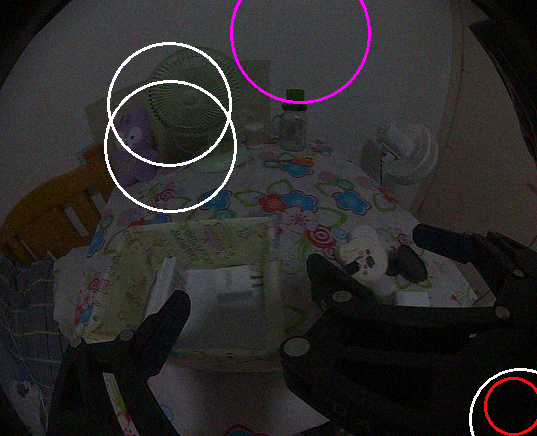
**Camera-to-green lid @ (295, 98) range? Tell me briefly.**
Maybe 0.464 metres.

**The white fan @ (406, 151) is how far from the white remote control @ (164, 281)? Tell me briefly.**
Estimated: 0.870 metres.

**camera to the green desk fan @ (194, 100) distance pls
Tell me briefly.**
Somewhere near 0.327 metres.

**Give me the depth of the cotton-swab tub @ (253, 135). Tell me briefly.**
Depth: 0.566 metres.

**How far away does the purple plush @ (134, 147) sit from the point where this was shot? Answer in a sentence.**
I'd say 0.432 metres.

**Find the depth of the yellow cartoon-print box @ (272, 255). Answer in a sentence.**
It's roughly 0.197 metres from the lens.

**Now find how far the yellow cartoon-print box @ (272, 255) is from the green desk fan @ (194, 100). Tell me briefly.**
About 0.348 metres apart.

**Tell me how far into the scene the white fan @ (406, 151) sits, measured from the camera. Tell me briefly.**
About 0.635 metres from the camera.

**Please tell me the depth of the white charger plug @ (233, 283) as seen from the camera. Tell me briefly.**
Depth: 0.246 metres.

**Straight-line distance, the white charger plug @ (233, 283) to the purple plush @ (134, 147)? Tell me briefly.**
0.475 metres or so.

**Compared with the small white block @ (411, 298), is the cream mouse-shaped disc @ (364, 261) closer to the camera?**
No.

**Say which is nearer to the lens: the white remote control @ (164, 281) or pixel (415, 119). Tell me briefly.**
Going with the white remote control @ (164, 281).

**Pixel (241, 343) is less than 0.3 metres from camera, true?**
Yes.

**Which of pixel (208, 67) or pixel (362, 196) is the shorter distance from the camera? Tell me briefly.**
Pixel (208, 67), by the look of it.

